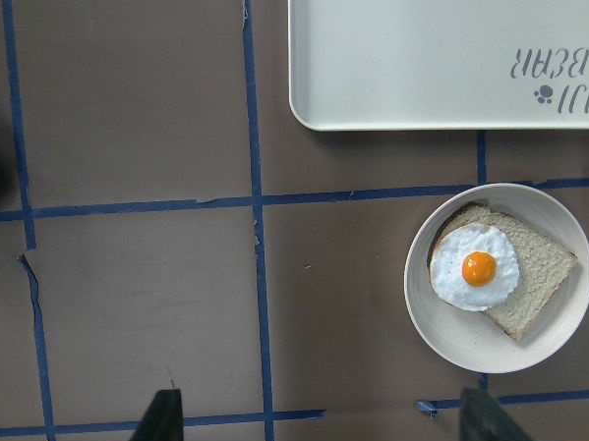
Sideways, where's the fried egg compared to the fingertips?
A) 0.178 meters to the left
B) 0.178 meters to the right
-> B
Quick one: lateral offset from the jaws to the bread?
A) 0.261 meters to the left
B) 0.261 meters to the right
-> B
How much reach is still needed along the approach axis to get level with the fried egg?
A) 0.569 meters
B) 0.299 meters
C) 0.157 meters
-> B
After a 0.2 meters push forward along its pointing axis, is the end effector still shy of the bread?
A) Yes
B) No
-> A
